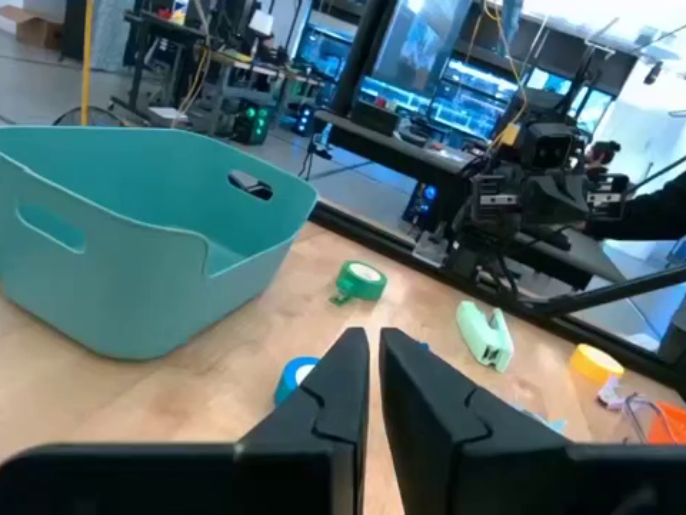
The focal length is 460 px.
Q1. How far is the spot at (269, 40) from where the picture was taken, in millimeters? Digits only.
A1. 3968

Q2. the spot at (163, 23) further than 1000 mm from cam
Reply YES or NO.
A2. YES

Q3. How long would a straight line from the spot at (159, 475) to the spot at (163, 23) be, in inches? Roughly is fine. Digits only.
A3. 162

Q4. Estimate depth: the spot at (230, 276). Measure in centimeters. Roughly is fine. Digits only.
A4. 38

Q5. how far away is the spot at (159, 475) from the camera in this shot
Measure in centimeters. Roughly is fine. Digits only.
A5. 4

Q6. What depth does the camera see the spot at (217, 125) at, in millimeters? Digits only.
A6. 3980

